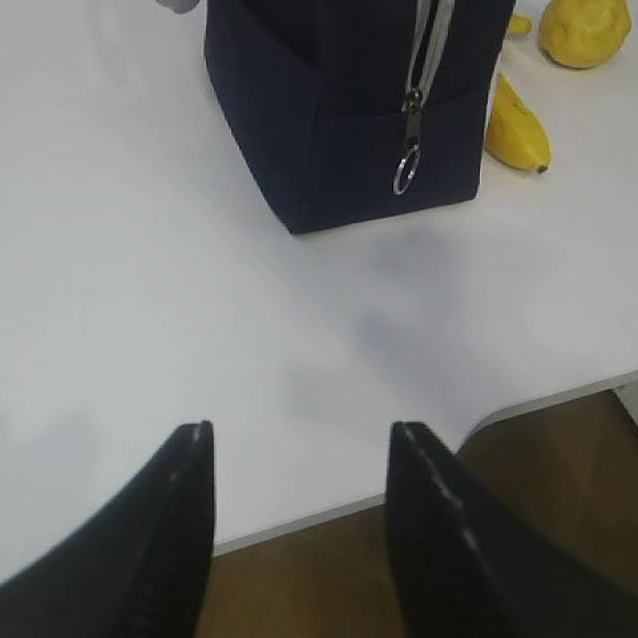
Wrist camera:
As the wrist camera sees it, which direction, right or left, brings the gripper toward contact with the banana at <516, 140>?
right
Which side of the frame should the arm head for if it wants to avoid the banana at <516, 140>: right or left?
left
